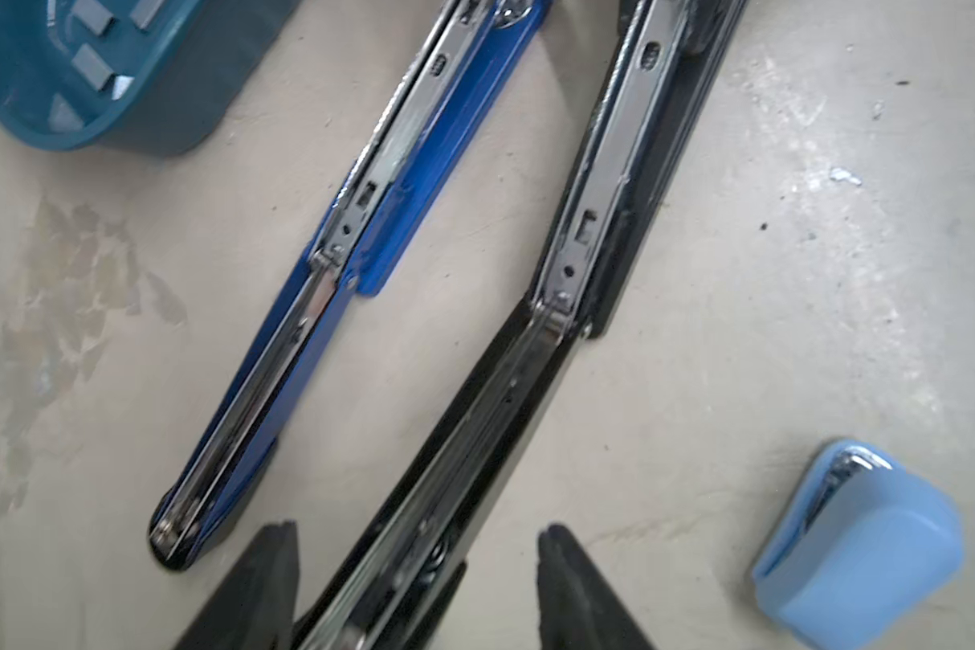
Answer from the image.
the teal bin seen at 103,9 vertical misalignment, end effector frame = 6.3 centimeters up
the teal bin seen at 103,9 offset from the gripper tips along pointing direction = 25.3 centimeters
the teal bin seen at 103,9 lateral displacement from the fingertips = 16.2 centimeters left
